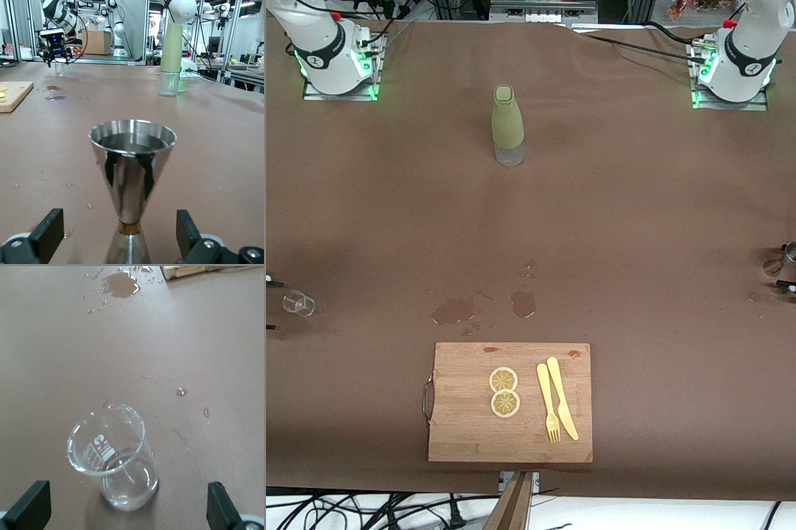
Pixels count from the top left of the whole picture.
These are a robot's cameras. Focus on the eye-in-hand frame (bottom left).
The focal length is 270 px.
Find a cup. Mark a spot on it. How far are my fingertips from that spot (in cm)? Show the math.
Where the fingertips would meet: pixel (131, 488), depth ≈ 16.4 cm
Cup: pixel (116, 459), depth ≈ 21.1 cm
Forward = object depth - fingertip depth = 21.1 - 16.4 = 4.7 cm
Right of the fingertips ≈ -1.5 cm
Down from the fingertips ≈ -0.5 cm
Total distance = √(forward² + right² + down²) = √(4.7² + (-1.5)² + (-0.5)²) = 5.0 cm
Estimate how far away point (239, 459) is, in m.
0.196
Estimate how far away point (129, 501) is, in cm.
19.0
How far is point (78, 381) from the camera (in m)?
0.290
